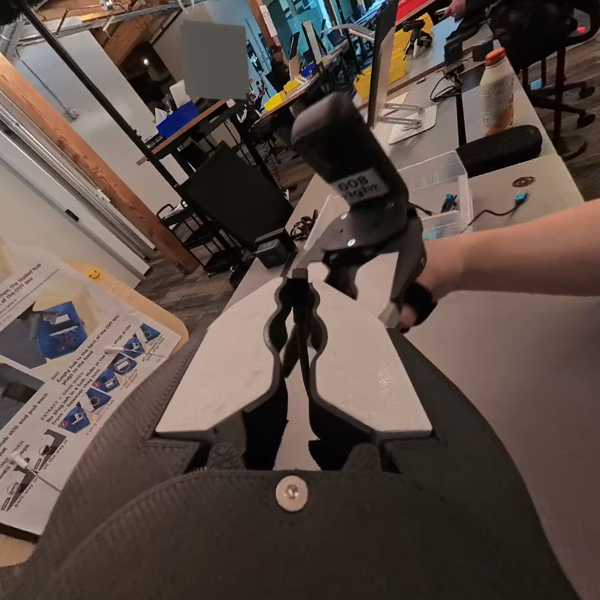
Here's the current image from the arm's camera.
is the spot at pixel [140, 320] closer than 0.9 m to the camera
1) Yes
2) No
1
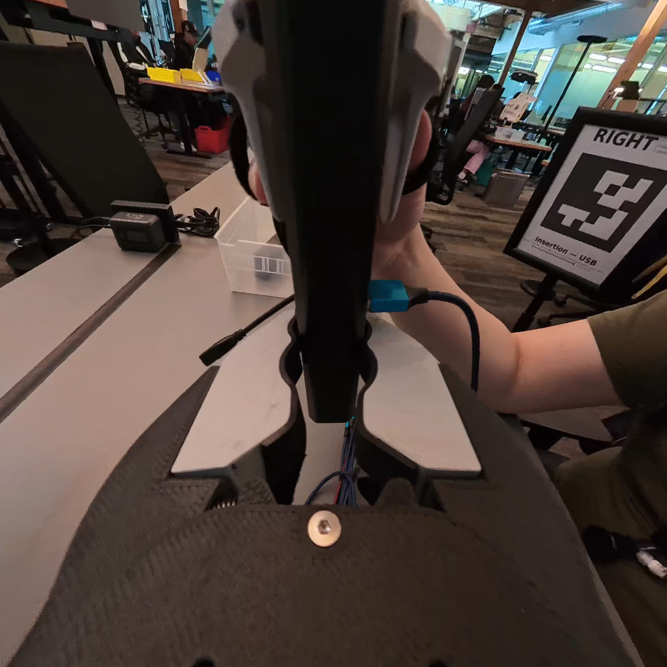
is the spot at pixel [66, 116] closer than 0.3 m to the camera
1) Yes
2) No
2
